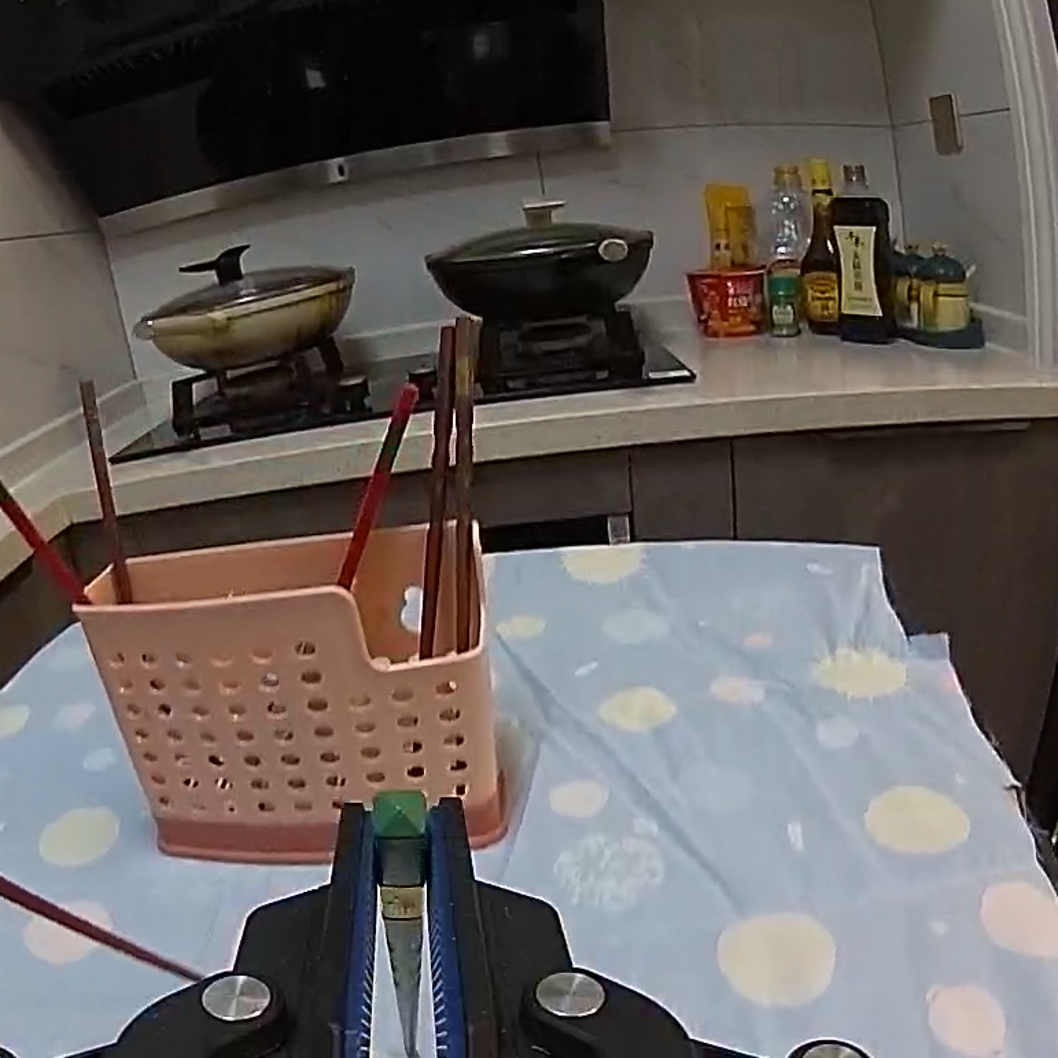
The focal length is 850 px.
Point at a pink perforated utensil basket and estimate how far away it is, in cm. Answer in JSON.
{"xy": [273, 699], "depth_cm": 37.7}
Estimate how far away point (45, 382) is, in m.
1.21
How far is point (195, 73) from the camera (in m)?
1.10
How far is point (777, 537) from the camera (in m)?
0.93
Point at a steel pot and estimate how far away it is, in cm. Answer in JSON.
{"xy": [548, 266], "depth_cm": 100.2}
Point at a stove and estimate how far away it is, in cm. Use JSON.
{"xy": [312, 390], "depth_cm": 117.3}
